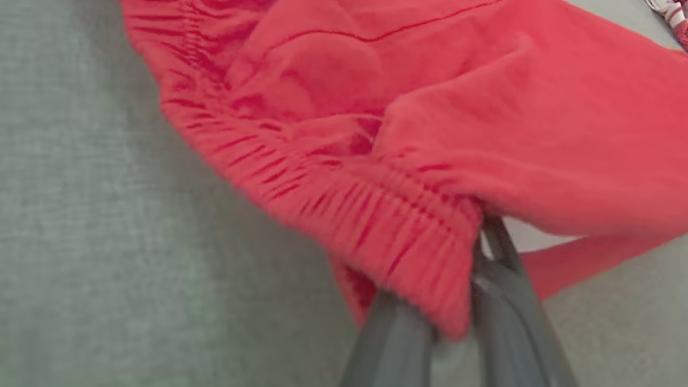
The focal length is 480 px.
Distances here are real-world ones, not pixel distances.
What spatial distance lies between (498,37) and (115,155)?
0.15m

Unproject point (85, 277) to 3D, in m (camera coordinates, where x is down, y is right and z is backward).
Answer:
(0.017, -0.053, -0.109)

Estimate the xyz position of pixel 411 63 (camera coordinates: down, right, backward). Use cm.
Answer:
(-4.6, 2.4, -16.5)

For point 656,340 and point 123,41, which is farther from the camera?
point 656,340

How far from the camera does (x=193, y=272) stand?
0.12 metres

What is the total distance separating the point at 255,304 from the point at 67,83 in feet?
0.24

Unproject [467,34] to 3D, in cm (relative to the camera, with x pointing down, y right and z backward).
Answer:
(-6.5, 5.0, -18.5)

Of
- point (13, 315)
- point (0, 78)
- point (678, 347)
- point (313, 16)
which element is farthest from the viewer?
point (678, 347)

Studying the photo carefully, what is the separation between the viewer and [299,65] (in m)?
0.14

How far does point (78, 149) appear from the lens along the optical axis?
0.12 meters

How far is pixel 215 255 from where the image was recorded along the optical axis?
0.12 m

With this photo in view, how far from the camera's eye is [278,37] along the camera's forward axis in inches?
5.65

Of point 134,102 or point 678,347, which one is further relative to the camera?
point 678,347

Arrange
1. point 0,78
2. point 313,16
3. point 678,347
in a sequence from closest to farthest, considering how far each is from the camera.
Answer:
point 0,78 → point 313,16 → point 678,347

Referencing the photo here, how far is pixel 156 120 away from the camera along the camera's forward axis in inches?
5.21

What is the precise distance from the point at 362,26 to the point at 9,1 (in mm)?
100

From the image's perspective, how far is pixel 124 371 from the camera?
0.340 ft

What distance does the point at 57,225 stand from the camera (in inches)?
4.41

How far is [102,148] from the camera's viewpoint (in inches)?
4.86

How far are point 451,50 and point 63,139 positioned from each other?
128mm

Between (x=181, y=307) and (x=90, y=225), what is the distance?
0.03m

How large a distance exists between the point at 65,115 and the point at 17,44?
25 millimetres
